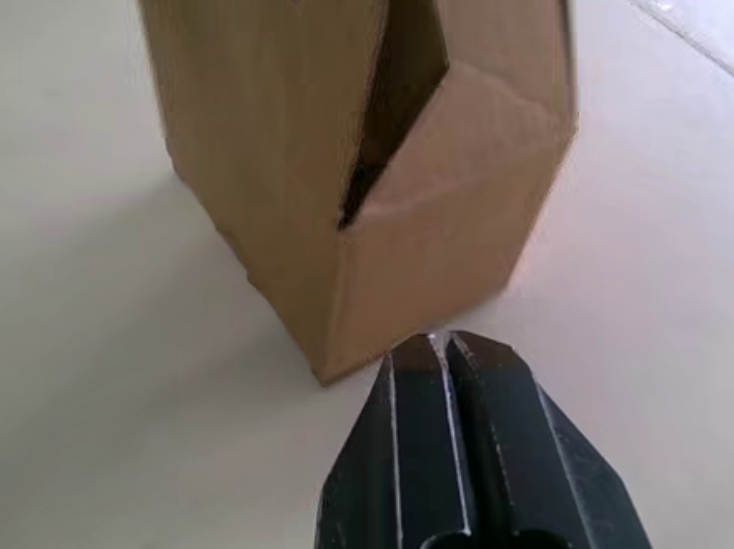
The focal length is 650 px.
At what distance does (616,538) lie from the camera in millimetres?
59

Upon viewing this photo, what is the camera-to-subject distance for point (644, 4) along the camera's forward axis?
0.948ft

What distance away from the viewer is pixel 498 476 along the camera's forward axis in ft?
0.20

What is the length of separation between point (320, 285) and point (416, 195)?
32mm

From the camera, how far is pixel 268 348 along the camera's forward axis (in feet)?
0.58

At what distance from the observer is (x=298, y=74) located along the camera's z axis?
12.5cm

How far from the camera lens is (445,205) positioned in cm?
14.6

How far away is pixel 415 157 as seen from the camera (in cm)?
13.1

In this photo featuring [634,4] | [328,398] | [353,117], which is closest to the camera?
[353,117]

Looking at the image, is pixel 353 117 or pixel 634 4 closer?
pixel 353 117

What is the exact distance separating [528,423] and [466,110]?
0.268 ft

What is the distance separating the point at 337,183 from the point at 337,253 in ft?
0.06

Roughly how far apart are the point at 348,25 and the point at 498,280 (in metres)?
0.10

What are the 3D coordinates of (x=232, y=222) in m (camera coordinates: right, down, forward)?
(-0.038, -0.014, 0.189)

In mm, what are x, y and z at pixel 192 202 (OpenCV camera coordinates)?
(-55, -22, 210)

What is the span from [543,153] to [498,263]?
3.8 cm

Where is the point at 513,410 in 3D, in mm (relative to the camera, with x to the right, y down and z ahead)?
(16, 15, 70)

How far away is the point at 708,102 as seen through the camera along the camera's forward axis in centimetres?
25.3

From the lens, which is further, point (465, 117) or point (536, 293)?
point (536, 293)

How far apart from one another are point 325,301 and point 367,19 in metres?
0.07

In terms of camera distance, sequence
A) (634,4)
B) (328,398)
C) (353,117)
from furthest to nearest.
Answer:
(634,4) > (328,398) > (353,117)

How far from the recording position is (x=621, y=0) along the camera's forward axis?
289 millimetres
